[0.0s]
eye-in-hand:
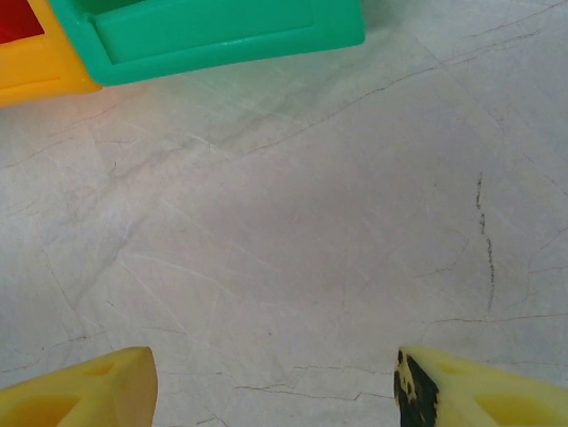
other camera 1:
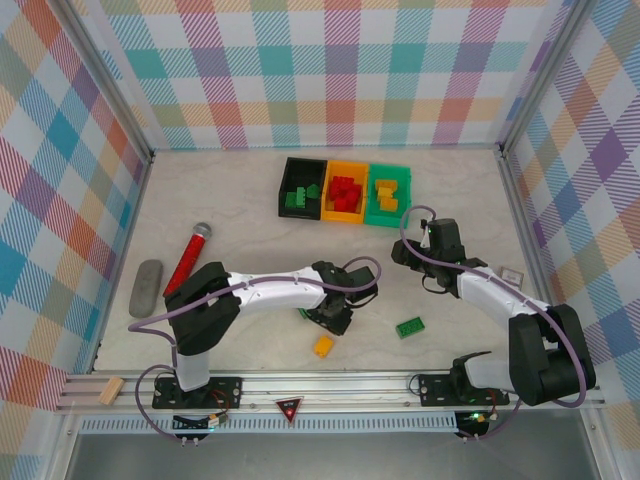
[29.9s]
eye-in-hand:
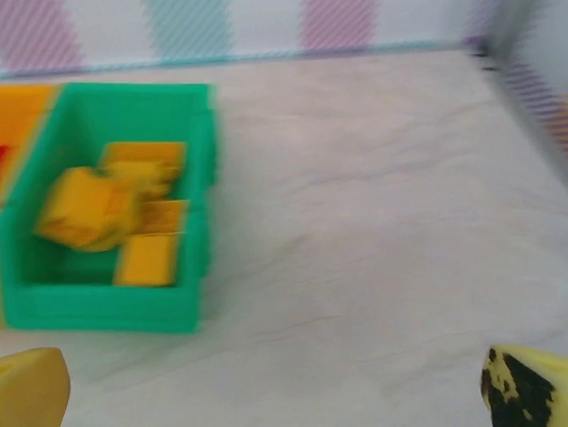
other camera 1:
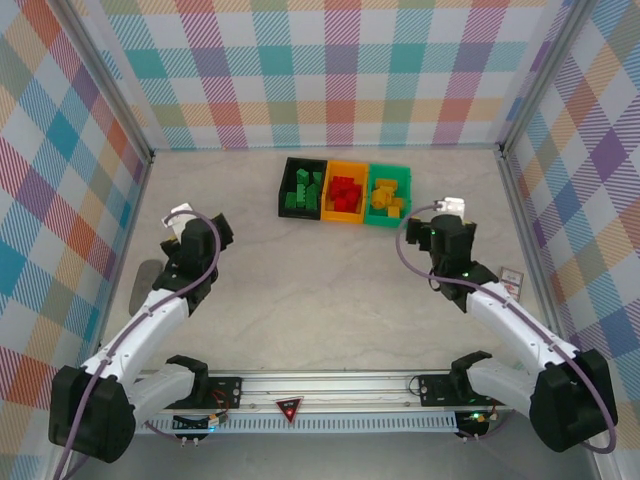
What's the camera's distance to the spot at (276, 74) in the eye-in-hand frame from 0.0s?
From the lens, the spot at (276, 74) in the eye-in-hand frame from 0.0s is about 18.3 centimetres away.
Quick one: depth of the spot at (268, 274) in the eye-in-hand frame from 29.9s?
Along the camera's viewing axis, the spot at (268, 274) in the eye-in-hand frame from 29.9s is 31.2 centimetres out.
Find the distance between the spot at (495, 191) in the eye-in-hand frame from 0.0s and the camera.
Seen from the camera, the spot at (495, 191) in the eye-in-hand frame from 0.0s lies at a depth of 14.2 centimetres.
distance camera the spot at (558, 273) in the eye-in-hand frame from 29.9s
As far as I can tell, the spot at (558, 273) in the eye-in-hand frame from 29.9s is 32.1 centimetres from the camera.
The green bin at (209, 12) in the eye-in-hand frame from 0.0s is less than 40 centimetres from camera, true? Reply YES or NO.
YES.
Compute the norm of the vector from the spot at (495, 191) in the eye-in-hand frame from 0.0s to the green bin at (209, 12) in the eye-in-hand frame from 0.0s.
The real-world distance between the spot at (495, 191) in the eye-in-hand frame from 0.0s and the green bin at (209, 12) in the eye-in-hand frame from 0.0s is approximately 11.8 centimetres.
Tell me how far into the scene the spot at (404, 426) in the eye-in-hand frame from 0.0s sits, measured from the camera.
The estimated depth of the spot at (404, 426) in the eye-in-hand frame from 0.0s from the camera is 8.9 centimetres.
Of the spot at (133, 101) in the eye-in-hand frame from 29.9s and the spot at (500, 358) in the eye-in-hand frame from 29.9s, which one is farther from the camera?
In terms of distance to the camera, between the spot at (500, 358) in the eye-in-hand frame from 29.9s and the spot at (133, 101) in the eye-in-hand frame from 29.9s the larger belongs to the spot at (133, 101) in the eye-in-hand frame from 29.9s.
